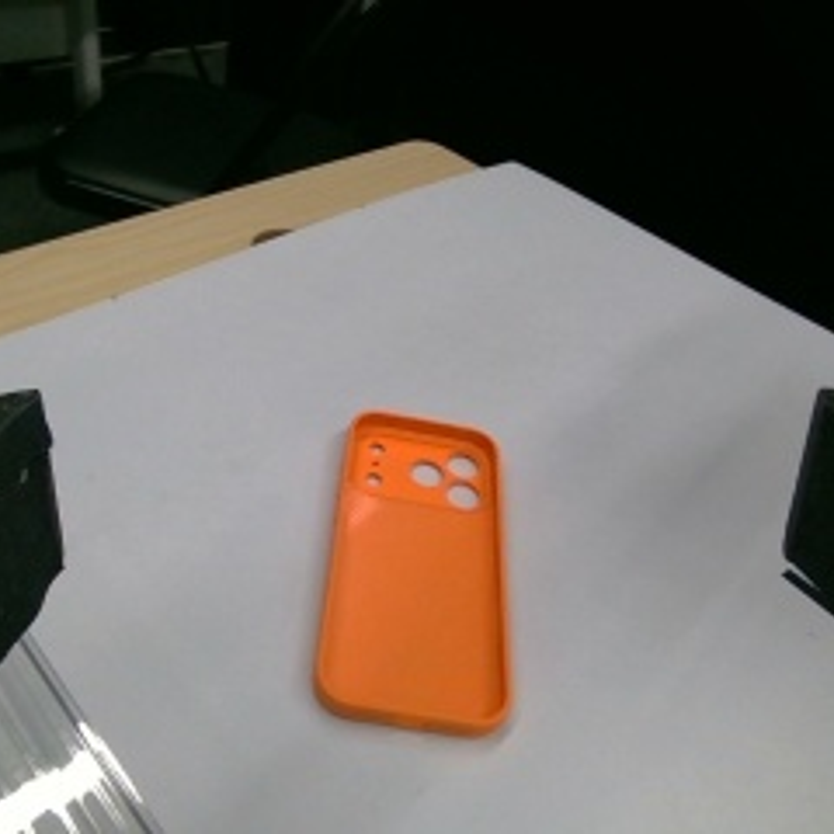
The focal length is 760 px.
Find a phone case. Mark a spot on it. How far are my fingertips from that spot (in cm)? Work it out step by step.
Where the fingertips would meet: pixel (438, 468), depth ≈ 11.4 cm
Phone case: pixel (415, 571), depth ≈ 32.8 cm
Forward = object depth - fingertip depth = 32.8 - 11.4 = 21.4 cm
Right of the fingertips ≈ 0.8 cm
Down from the fingertips ≈ 5.9 cm
Straight-line distance = sqrt(forward^2 + right^2 + down^2) = sqrt(21.4^2 + 0.8^2 + 5.9^2) = 22.2 cm
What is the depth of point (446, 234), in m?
0.546
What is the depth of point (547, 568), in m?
0.343
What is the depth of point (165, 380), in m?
0.387
